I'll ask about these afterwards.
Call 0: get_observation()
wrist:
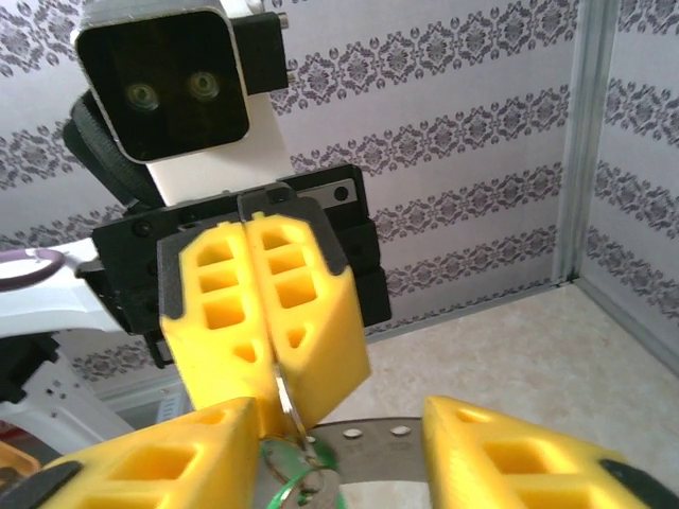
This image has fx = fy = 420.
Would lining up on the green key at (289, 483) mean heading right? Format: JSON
{"estimate": false}
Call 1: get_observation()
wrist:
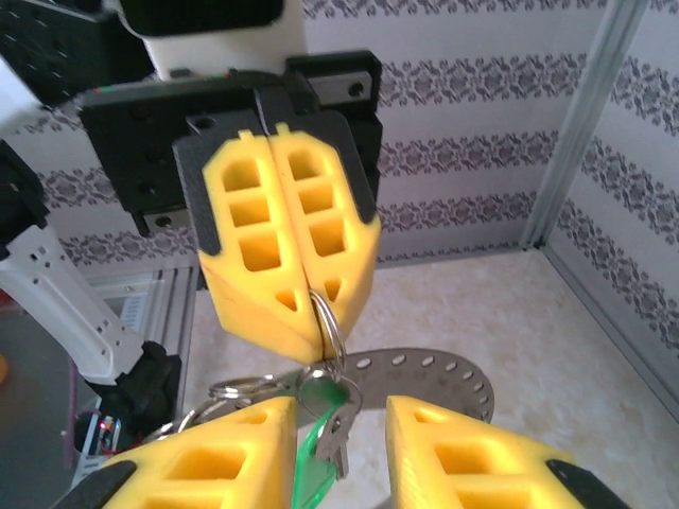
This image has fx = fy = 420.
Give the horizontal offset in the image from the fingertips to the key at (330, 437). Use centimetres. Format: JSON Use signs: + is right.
{"right_cm": -0.3}
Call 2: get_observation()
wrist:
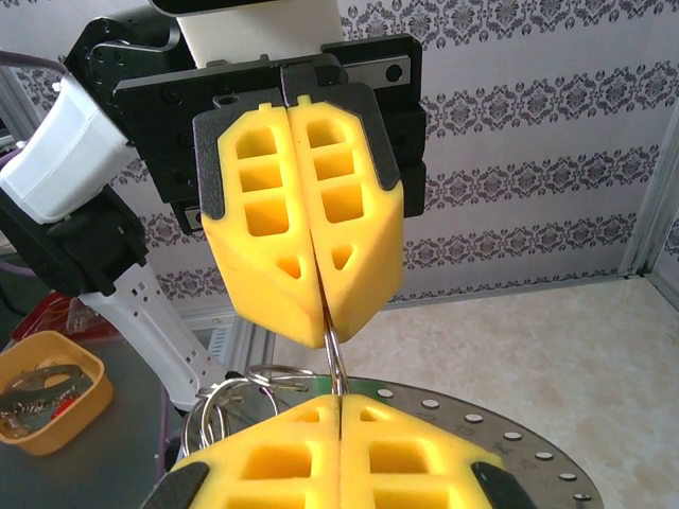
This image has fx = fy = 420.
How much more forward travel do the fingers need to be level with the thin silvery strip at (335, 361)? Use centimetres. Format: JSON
{"estimate_cm": 0.8}
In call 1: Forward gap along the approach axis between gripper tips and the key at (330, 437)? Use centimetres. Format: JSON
{"estimate_cm": 1.0}
